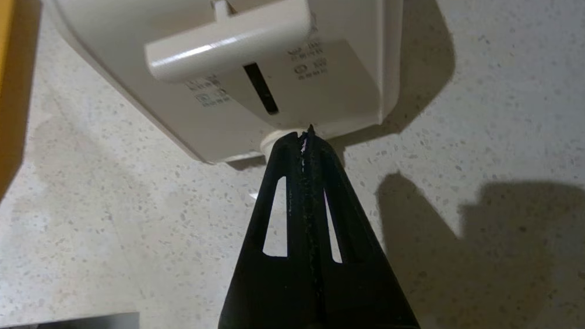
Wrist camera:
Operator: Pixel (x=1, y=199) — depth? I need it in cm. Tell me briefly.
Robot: Maybe 29.5 centimeters.
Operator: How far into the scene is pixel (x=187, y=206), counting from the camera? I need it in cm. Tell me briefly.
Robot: 26.7 centimeters from the camera.
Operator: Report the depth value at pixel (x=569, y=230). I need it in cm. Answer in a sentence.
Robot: Its depth is about 22.1 centimeters.
